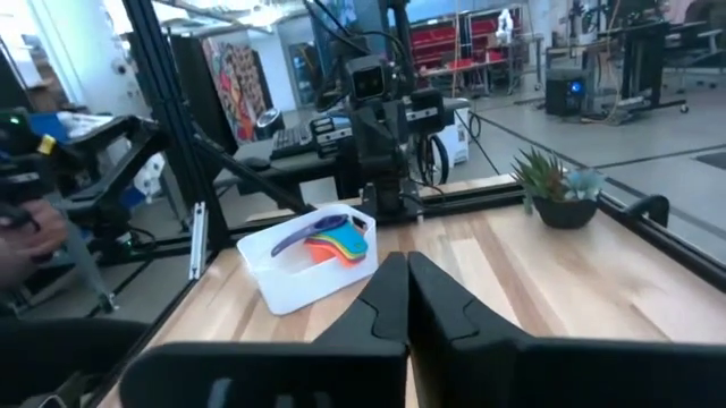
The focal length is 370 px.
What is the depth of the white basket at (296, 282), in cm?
52.5
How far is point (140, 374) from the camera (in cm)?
3.5
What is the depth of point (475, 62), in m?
4.93
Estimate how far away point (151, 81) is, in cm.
64.4
